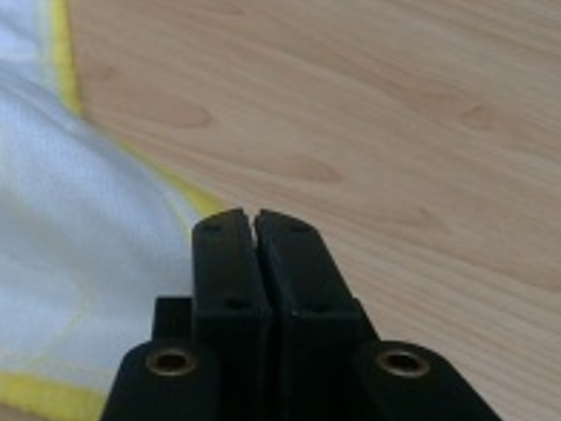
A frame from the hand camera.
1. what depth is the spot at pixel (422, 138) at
244 mm or so.
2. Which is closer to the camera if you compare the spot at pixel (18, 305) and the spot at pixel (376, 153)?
Closer: the spot at pixel (18, 305)
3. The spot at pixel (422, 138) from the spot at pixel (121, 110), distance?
Somewhere around 112 mm.
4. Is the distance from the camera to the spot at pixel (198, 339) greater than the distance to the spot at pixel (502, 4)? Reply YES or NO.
NO
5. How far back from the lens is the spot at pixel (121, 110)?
Its depth is about 221 mm.
